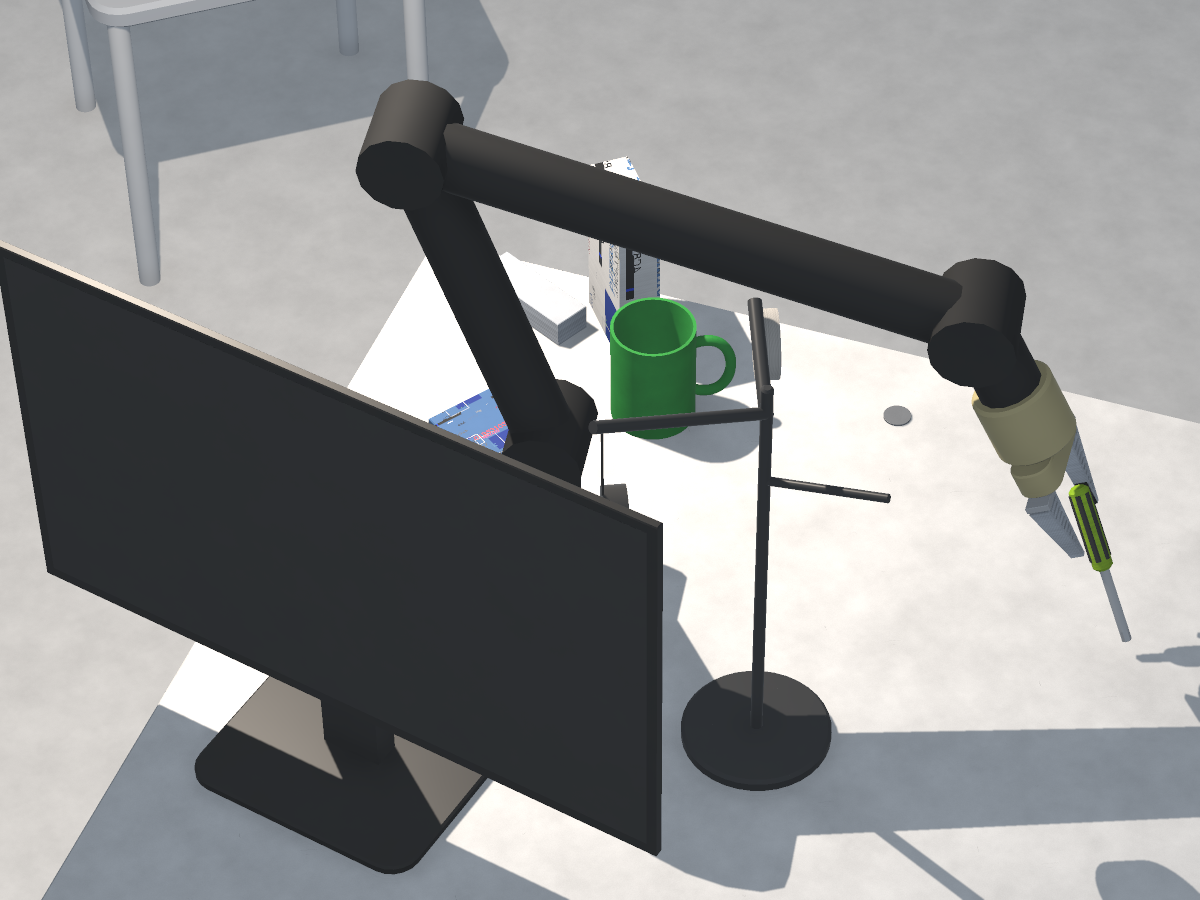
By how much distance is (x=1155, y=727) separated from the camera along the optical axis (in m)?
3.154

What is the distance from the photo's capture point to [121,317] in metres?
2.894

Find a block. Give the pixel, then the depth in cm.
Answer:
(545, 302), 349.9 cm

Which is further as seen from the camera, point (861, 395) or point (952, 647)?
point (861, 395)

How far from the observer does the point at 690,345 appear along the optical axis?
334.8 cm

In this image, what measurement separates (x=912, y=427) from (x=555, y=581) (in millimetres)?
699

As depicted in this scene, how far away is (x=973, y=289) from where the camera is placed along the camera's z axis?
3.017 meters

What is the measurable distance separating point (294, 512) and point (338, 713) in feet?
0.788

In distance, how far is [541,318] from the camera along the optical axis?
11.460 ft

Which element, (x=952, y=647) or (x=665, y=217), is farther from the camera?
(x=952, y=647)

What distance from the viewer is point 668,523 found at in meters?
3.330

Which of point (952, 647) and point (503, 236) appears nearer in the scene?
point (952, 647)

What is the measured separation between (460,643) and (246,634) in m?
0.243

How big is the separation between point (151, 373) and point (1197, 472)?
100.5cm

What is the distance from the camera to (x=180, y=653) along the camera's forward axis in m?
4.434

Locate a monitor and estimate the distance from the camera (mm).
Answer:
(343, 577), 2954 mm

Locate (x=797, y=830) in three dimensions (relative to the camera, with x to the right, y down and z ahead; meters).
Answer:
(0.164, 0.315, 3.077)

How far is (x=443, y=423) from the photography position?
338.1cm

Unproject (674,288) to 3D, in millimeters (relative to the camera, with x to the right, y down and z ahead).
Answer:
(98, -213, 4887)
